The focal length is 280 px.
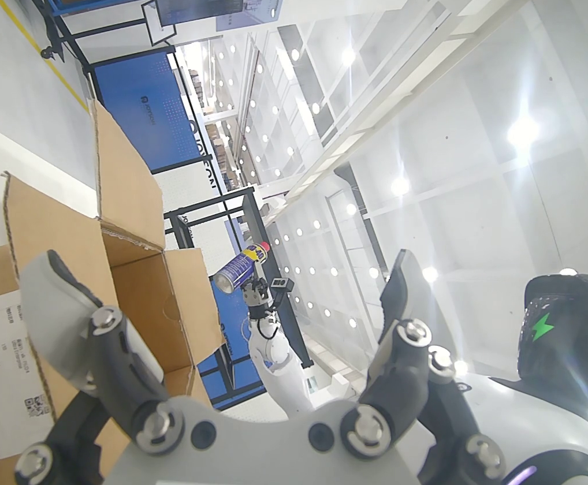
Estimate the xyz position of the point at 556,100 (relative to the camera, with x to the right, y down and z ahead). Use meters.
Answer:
(3.690, -1.983, 3.932)

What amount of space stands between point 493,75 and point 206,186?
4570 millimetres

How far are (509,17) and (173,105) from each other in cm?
468.9

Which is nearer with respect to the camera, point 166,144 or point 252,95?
point 166,144

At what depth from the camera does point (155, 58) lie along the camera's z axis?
3.065 meters

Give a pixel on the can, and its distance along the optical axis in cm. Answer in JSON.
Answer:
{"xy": [241, 268], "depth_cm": 70.8}

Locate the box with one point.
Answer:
[55,243]

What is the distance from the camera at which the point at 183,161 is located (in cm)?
310.9

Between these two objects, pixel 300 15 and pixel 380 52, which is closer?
pixel 300 15

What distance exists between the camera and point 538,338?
0.540 metres

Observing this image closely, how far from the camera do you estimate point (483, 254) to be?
4841 mm

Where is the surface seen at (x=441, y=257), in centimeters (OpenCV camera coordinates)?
(275.1, 27.5, 542.2)

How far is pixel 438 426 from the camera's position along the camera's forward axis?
73 mm

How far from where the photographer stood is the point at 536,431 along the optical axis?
39.2 centimetres

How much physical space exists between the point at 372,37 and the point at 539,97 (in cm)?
264.4

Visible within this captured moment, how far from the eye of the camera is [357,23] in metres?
4.541

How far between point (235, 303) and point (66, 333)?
10.594 feet

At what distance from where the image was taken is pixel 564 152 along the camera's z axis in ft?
13.826

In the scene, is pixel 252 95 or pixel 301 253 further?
pixel 301 253
